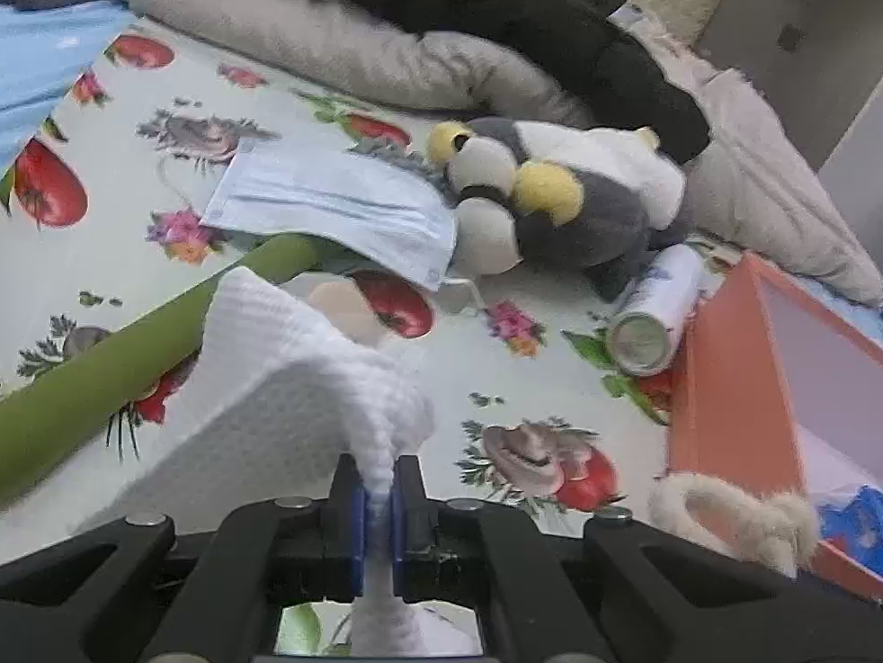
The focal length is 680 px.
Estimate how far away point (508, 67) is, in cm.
70.3
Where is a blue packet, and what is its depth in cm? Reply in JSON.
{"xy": [872, 531], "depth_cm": 40.1}
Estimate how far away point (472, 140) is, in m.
0.496
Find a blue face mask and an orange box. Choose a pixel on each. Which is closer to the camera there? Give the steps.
Blue face mask: pixel (378, 210), depth ≈ 46.7 cm
Orange box: pixel (757, 377), depth ≈ 39.5 cm
Compare the depths: 39.5 < 46.7
Closer to the camera: orange box
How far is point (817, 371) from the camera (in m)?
0.539
